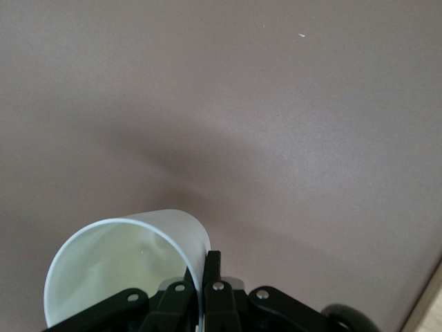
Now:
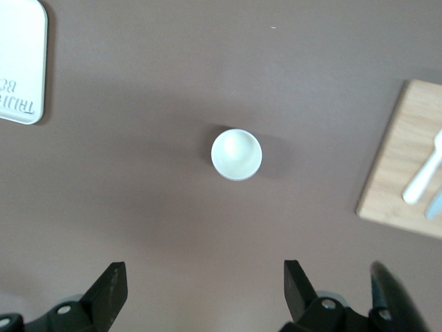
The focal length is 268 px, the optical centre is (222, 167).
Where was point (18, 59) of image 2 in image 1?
out of view
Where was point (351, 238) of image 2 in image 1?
out of view
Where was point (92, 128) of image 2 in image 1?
out of view
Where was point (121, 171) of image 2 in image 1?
[11, 208]
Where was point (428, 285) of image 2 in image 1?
out of view
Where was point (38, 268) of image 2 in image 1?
out of view
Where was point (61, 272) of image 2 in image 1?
out of view
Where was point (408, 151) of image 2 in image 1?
out of view
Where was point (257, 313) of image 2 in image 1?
out of view
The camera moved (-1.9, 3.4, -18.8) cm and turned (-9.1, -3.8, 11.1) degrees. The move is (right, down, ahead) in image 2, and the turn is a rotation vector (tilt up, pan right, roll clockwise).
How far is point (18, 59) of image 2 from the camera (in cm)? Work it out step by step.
In image 1: out of view, so can't triangulate
Estimated depth ≈ 48.0 cm
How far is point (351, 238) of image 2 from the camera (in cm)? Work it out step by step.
In image 1: out of view, so can't triangulate
Estimated depth ≈ 49.8 cm
